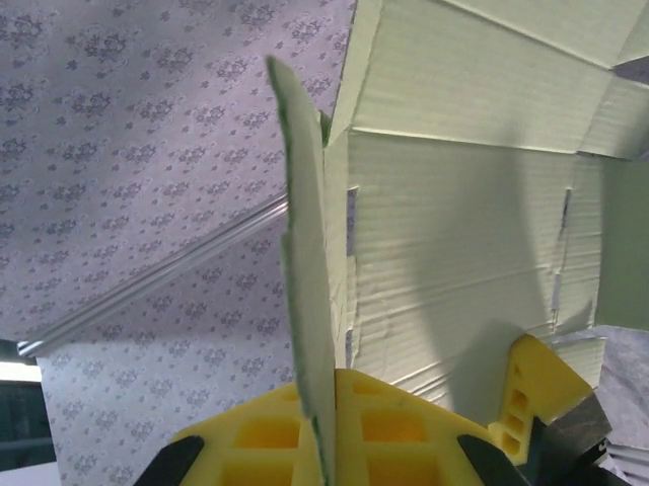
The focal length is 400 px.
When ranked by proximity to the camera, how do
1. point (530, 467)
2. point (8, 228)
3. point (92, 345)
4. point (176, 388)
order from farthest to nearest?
point (92, 345) > point (176, 388) > point (8, 228) > point (530, 467)

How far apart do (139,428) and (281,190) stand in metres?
0.59

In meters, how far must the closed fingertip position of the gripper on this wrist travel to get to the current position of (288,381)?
0.74

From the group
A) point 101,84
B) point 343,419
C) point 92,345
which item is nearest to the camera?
point 343,419

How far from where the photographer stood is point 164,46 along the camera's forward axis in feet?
1.73

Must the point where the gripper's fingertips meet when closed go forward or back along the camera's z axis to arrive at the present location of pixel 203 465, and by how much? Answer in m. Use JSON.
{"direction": "back", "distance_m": 0.037}

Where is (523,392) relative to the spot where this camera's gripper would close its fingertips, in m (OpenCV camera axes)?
(0.101, 0.041, 0.109)

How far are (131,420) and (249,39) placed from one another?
768 millimetres

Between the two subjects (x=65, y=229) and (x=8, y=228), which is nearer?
(x=8, y=228)

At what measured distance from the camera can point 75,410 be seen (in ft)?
2.76

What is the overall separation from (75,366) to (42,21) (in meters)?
0.73

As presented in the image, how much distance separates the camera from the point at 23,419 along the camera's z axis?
84.31 inches

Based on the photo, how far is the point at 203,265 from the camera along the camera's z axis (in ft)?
3.03

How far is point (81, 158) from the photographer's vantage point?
599mm

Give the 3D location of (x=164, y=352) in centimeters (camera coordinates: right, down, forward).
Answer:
(-35.2, 23.9, 86.0)

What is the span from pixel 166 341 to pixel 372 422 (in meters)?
0.89

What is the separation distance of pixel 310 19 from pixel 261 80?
4.76 inches

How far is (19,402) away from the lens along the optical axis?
7.138 ft

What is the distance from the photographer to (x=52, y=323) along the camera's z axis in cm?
89.1

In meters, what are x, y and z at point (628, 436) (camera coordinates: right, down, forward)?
(0.441, 0.283, 0.573)

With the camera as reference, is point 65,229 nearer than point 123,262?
Yes

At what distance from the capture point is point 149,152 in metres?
0.65

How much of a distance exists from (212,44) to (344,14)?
0.22 metres

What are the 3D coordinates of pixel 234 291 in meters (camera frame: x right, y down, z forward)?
(-0.205, 0.107, 0.889)

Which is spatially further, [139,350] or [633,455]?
[139,350]

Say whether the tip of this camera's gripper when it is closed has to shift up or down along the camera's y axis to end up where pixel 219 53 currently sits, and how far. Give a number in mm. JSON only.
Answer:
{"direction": "up", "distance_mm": 313}

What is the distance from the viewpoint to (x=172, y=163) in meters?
0.70
